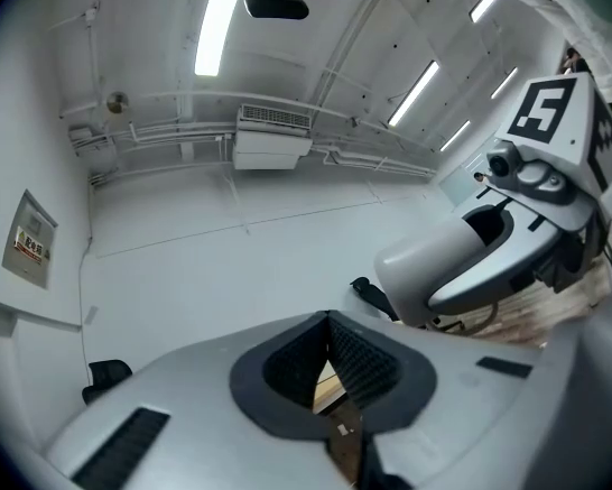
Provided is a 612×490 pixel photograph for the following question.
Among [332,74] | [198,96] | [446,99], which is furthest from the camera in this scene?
[446,99]

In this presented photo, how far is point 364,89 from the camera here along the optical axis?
6.779ft

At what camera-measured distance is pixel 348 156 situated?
237.7cm

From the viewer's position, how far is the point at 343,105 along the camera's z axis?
7.519 ft

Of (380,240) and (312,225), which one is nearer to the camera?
(312,225)

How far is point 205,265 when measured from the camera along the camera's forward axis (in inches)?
58.37

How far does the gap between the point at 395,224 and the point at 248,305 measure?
2.746 m

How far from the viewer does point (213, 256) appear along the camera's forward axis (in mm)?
1546

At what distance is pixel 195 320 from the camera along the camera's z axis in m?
1.247

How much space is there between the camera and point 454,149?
159.55 inches

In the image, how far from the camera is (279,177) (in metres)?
2.346

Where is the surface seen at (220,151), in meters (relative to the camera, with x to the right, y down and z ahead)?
(-1.077, -1.118, 1.798)

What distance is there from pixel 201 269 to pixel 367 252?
2007mm

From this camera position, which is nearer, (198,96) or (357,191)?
(198,96)

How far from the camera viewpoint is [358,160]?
8.601ft

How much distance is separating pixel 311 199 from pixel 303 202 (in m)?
0.156

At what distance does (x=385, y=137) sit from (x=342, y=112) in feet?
6.225

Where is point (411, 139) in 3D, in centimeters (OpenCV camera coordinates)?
(246.0, -244.7, 306.3)

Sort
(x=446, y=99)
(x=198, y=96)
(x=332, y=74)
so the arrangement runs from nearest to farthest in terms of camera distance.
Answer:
(x=198, y=96)
(x=332, y=74)
(x=446, y=99)

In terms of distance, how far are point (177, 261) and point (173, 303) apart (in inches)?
14.80

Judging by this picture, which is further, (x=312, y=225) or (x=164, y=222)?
(x=312, y=225)

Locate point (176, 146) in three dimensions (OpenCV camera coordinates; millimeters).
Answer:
(-1645, -1179, 1640)

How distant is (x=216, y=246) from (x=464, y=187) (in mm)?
7029
